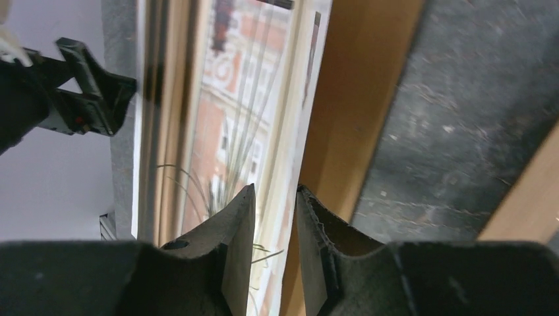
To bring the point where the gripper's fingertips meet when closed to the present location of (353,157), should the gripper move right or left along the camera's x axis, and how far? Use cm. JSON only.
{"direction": "right", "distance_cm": 4.6}

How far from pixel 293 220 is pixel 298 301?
0.068m

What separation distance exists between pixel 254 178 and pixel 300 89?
0.083m

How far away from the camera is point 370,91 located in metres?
0.156

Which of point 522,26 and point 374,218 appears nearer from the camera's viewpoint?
point 522,26

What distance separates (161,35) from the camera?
0.952ft

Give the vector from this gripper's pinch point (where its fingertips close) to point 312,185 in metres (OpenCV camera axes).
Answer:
(0.025, 0.001, 0.045)

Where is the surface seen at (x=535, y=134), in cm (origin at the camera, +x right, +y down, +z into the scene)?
(10.4, -1.0, 11.4)

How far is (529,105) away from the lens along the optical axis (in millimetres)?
114

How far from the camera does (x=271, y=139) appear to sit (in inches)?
8.29

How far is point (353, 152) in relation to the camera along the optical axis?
0.558 feet

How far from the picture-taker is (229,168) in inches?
9.94

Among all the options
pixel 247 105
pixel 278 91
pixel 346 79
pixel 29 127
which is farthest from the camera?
pixel 29 127

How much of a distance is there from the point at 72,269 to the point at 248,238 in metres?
0.080

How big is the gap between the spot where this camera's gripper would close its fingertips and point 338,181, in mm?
51

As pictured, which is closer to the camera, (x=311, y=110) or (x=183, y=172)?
(x=311, y=110)

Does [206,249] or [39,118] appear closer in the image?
[206,249]

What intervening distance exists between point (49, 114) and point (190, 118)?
130 mm

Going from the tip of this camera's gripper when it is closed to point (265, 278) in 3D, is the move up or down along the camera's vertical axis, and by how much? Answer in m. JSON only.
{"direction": "down", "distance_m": 0.084}

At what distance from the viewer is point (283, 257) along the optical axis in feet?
0.721

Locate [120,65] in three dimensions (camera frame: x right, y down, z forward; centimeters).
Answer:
(-21.1, -12.5, 37.9)

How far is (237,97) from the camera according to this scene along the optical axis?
9.02 inches

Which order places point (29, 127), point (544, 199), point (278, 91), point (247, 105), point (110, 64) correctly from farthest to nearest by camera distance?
point (110, 64) → point (29, 127) → point (247, 105) → point (278, 91) → point (544, 199)

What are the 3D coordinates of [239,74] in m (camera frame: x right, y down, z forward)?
(-0.030, -0.067, 0.223)

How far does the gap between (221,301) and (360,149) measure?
0.126 metres

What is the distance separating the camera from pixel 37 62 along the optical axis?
23.1 centimetres

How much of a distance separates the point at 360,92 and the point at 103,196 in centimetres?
60.3
